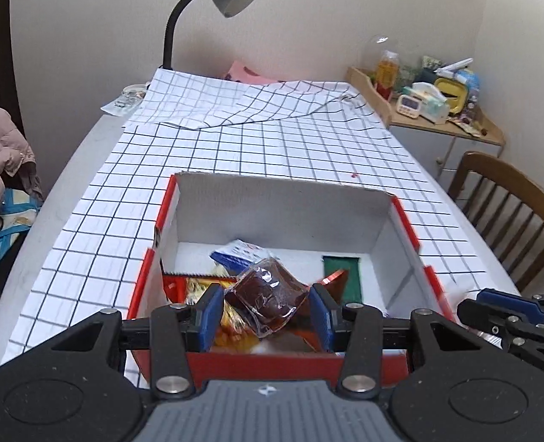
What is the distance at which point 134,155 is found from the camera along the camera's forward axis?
0.563 m

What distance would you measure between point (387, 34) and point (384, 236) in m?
0.938

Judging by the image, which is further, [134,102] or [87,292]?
[134,102]

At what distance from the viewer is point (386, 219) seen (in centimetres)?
39.8

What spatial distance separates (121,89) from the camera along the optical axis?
0.937 meters

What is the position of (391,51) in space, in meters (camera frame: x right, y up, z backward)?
(0.411, 0.576, -0.918)

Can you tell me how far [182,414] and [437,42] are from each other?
138.0 cm

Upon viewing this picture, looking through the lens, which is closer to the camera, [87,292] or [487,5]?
[87,292]

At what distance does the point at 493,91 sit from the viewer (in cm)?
98.9

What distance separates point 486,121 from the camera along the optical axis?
1.032 metres

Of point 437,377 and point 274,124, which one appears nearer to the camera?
point 437,377

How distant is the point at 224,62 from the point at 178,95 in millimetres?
283

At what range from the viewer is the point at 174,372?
0.064 meters

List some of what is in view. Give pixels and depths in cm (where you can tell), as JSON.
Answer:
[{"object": "green pack", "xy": [352, 278]}, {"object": "checked cloth", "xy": [253, 102], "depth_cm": 82.5}, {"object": "blue-white pack", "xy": [238, 253], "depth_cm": 35.8}, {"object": "wooden chair", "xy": [511, 208], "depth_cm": 85.7}, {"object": "clear-wrapped dark brown snack", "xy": [270, 297]}]

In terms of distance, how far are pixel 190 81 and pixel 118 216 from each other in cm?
54.5

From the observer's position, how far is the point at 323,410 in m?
0.053

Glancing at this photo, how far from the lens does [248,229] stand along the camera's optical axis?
0.403m

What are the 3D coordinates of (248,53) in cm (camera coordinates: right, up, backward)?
(-7.7, 55.9, -95.7)
